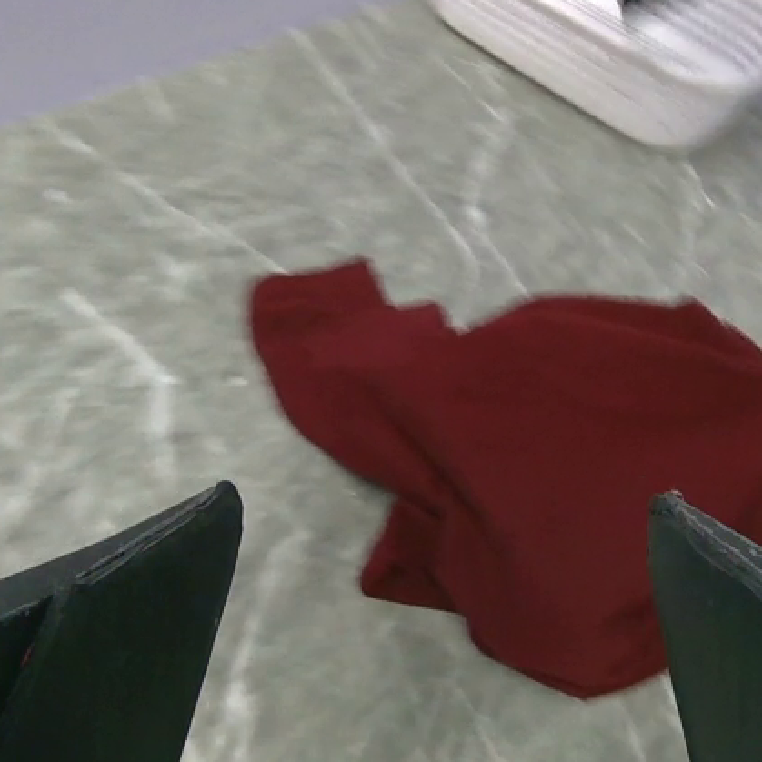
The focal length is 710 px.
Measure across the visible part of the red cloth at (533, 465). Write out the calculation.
Physical size ≈ 20.1 cm
Opposite edges: (510, 664), (554, 297)
Apparent size = √((554 − 510)² + (664 − 297)²) = 370 px
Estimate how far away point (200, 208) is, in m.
0.502
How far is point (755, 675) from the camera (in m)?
0.093
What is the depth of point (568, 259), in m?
0.542
